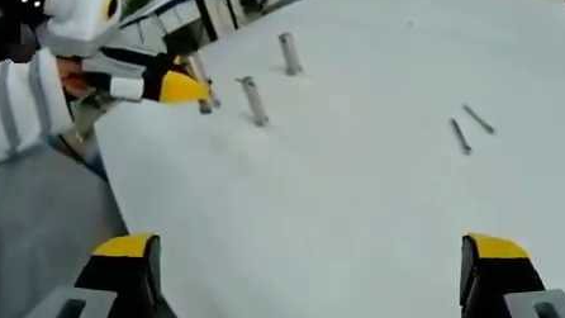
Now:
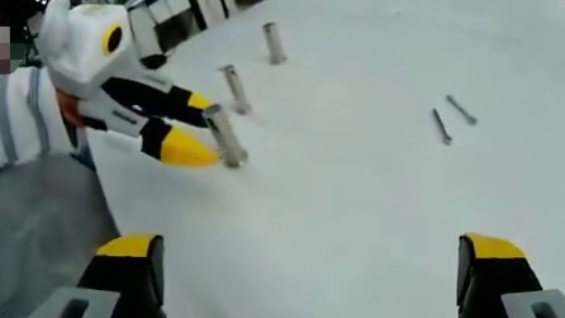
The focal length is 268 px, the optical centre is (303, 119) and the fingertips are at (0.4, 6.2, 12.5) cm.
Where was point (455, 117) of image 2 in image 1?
[473, 127]
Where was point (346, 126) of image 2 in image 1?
[364, 137]
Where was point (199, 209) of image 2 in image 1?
[214, 218]
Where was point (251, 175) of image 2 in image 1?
[265, 183]
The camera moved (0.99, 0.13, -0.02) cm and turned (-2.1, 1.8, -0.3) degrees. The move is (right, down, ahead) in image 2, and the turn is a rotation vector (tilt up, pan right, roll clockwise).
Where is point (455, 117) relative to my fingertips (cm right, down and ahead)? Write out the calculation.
In image 1: (473, 127)
Lens distortion: too large to triangulate
Estimated depth ≈ 24.4 cm
Right of the camera ≈ 15.6 cm
Down from the camera ≈ -0.2 cm
Offset = (right, down, depth) - fingertips = (15.6, -0.2, 24.4) - (0.4, 6.2, 12.5) = (15.2, -6.4, 11.9) cm
Between the fingers? no
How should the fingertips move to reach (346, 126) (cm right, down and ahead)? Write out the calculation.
In image 1: (364, 137)
Lens distortion: small
Without the rotation = (364, 137) rotated by (2.1, -1.8, 0.3) degrees = (355, 127)
Shift in x = 355 - 346 = 9 px, too small to triangulate
Estimated depth ≈ 27.0 cm
Right of the camera = (x - centre x) · depth / focal length = (346 - 303) · 27.0 / 268 = 4.3 cm
Down from the camera = (y - centre y) · depth / focal length = (126 - 119) · 27.0 / 268 = 0.7 cm
Offset = (right, down, depth) - fingertips = (4.3, 0.7, 27.0) - (0.4, 6.2, 12.5) = (3.9, -5.5, 14.5) cm
Between the fingers? no
